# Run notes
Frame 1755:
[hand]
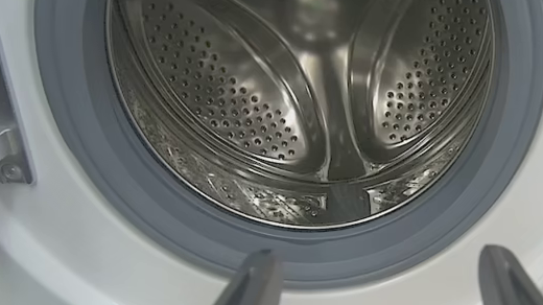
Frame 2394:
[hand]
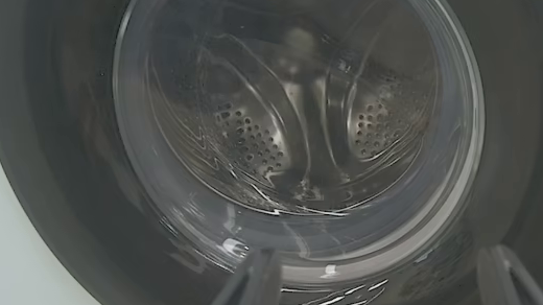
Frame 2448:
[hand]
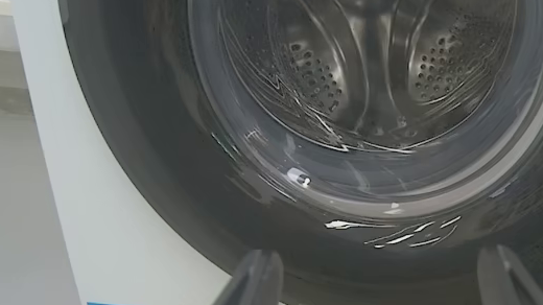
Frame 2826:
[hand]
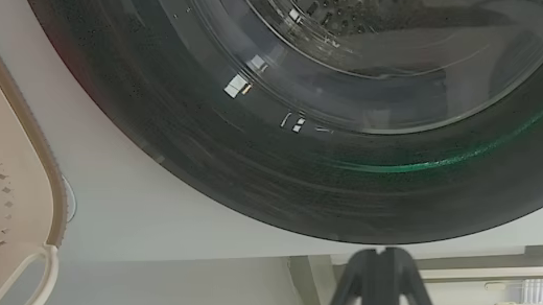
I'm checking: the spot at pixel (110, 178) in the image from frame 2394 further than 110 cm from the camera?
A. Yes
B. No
B. No

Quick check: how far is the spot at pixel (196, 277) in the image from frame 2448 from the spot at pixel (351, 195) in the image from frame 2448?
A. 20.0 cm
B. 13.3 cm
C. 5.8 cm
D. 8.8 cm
A. 20.0 cm

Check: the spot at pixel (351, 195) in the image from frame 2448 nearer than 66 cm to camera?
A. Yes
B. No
A. Yes

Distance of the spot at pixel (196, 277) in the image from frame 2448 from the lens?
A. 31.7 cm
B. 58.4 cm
B. 58.4 cm

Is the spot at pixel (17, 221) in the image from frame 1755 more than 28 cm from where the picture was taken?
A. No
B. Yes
B. Yes

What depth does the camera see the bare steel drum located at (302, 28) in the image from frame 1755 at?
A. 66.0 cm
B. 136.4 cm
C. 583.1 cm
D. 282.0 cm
A. 66.0 cm

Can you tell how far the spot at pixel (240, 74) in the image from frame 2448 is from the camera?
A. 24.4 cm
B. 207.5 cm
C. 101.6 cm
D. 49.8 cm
D. 49.8 cm

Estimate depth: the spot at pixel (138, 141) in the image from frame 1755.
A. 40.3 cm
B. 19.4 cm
A. 40.3 cm

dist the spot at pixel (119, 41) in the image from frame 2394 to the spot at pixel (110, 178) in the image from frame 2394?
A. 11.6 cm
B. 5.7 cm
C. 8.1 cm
A. 11.6 cm

